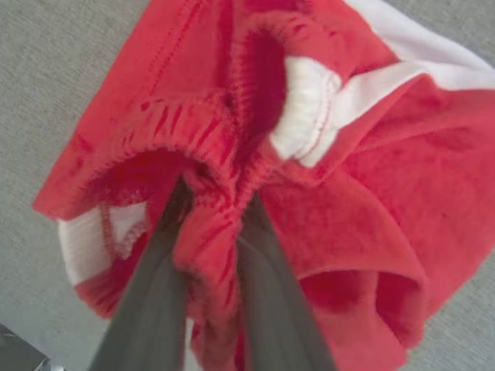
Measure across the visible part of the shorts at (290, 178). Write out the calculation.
True span ~ 17.0 cm
Endpoints: (111, 68), (462, 285)
Apparent span = sqrt((462 - 111)**2 + (285 - 68)**2) = 413 px
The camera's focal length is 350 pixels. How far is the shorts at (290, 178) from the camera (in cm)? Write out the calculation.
Depth = focal length * true span / apparent span = 350 * 17.0 / 413 = 14.4 cm
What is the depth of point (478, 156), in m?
0.13
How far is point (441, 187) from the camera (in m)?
0.13
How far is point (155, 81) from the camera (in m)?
0.15
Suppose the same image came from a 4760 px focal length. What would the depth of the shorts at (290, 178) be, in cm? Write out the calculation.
Depth = focal length * true span / apparent span = 4760 * 17.0 / 413 = 195.9 cm
